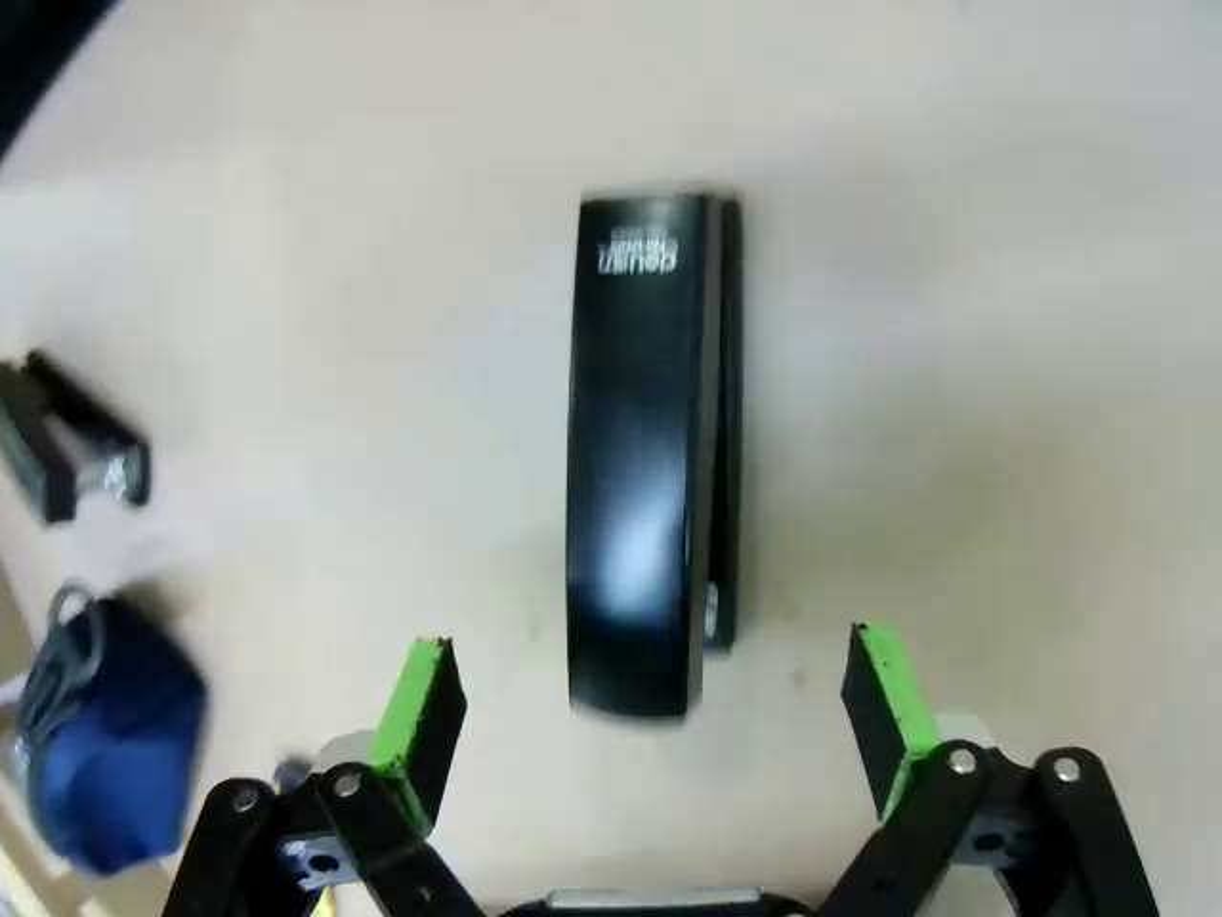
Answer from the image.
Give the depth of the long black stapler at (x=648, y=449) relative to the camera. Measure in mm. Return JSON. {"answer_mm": 137}
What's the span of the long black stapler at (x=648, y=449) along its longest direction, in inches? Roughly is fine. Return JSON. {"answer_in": 4}
